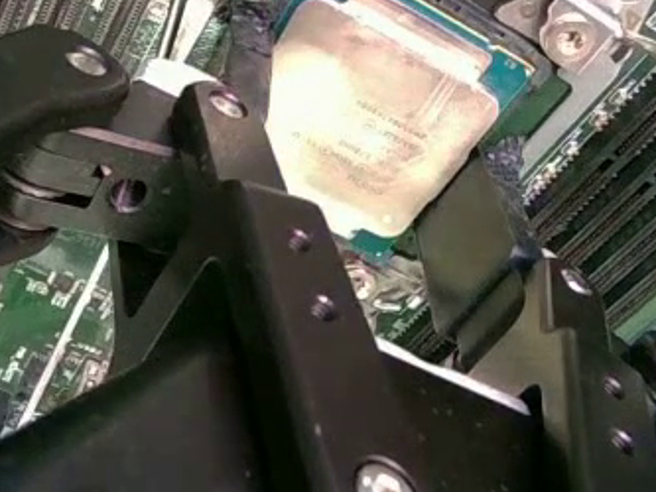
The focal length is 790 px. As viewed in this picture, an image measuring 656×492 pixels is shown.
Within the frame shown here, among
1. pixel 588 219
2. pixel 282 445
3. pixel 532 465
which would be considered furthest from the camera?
pixel 588 219

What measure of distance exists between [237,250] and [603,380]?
0.048 metres

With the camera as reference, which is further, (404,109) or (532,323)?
(404,109)

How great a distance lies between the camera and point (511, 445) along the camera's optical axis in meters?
0.088

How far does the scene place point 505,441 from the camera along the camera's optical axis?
8.8 cm

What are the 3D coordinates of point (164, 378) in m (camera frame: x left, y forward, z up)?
(0.015, 0.071, -0.012)

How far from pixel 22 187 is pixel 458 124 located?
0.257ft

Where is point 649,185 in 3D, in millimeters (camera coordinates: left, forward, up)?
(-65, 159, 12)

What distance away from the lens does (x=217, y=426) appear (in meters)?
0.070

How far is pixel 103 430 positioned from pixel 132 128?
0.053m

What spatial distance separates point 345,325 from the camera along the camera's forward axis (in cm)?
7.9

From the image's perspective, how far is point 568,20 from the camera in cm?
13.3

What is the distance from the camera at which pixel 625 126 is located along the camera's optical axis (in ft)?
0.501

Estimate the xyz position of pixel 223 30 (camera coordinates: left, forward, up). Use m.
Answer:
(0.019, 0.142, 0.040)

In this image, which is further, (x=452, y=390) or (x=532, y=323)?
(x=532, y=323)

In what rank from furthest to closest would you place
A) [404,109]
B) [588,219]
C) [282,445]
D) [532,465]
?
[588,219]
[404,109]
[532,465]
[282,445]

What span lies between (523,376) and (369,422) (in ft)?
0.132

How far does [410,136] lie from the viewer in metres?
0.144

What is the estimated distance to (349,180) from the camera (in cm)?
15.0

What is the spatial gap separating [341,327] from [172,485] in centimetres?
2.3

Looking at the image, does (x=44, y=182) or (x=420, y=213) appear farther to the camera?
(x=420, y=213)

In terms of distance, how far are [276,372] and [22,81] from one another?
50 mm

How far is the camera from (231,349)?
0.078 metres
